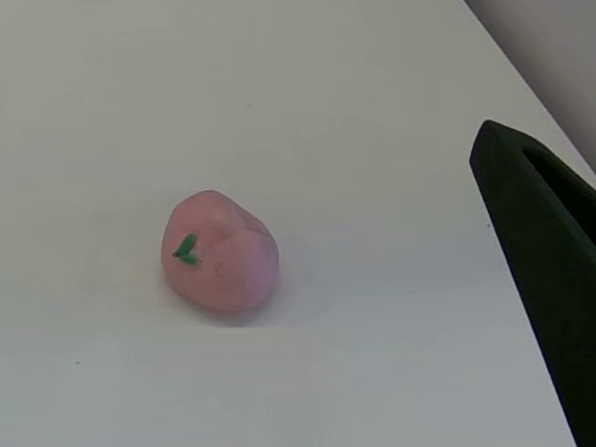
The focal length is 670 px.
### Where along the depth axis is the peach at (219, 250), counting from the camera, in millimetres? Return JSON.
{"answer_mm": 334}

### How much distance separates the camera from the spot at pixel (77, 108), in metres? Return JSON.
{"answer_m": 0.487}

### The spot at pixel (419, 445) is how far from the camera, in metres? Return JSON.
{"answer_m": 0.322}

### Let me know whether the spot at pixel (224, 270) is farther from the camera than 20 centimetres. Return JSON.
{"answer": true}

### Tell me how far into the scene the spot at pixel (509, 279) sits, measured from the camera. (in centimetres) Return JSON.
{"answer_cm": 40.6}

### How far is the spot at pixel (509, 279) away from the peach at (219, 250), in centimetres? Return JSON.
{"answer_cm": 16.8}

